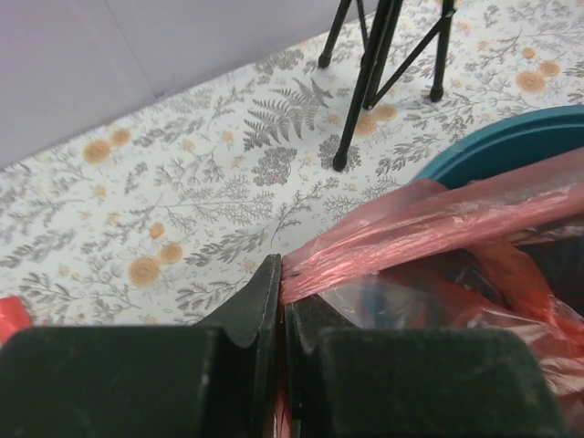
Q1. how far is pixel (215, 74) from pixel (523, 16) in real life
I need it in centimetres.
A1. about 50.0 centimetres

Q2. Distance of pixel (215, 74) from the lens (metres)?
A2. about 0.558 metres

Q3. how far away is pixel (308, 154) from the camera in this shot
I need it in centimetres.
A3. about 50.1 centimetres

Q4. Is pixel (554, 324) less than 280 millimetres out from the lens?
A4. yep

